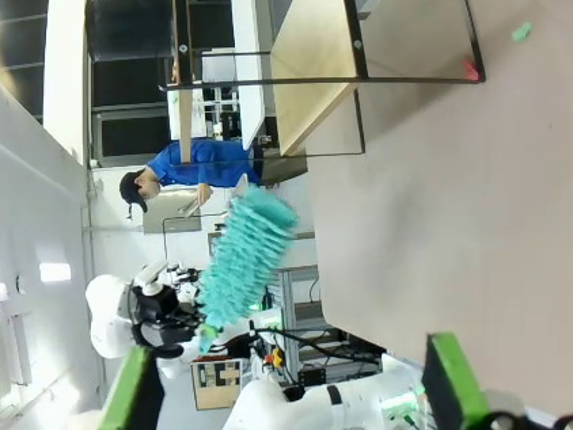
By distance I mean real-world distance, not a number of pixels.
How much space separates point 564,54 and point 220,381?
3.19 metres

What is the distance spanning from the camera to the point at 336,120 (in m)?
1.04

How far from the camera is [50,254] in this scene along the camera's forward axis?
430.0 cm

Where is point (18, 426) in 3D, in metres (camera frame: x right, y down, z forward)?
(-1.889, 1.512, 2.865)

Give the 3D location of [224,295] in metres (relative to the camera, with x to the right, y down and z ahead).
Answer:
(-0.096, 0.126, 0.753)

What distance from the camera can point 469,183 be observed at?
0.57 m

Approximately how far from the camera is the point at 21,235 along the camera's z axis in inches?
140.63

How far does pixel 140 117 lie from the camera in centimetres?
587.4

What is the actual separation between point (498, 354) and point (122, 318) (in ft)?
2.23

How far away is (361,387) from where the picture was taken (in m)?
1.05

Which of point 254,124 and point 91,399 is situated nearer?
point 254,124

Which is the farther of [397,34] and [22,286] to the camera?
[22,286]

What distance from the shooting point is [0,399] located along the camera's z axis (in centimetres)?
269.8

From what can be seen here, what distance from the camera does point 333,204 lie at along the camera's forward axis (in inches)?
44.18

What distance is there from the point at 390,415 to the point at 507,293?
2.024 feet

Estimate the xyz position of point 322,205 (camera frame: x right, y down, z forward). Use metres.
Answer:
(0.089, -0.023, 1.204)

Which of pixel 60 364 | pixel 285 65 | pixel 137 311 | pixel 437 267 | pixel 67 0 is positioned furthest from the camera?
pixel 67 0

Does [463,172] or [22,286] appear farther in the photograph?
[22,286]

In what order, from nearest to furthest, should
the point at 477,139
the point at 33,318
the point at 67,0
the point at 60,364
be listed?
the point at 477,139, the point at 33,318, the point at 60,364, the point at 67,0

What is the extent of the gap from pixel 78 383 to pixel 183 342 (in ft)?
14.07

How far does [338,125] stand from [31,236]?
3.62 m

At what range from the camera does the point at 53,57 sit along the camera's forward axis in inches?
206.01

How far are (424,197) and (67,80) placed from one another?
563.1 cm
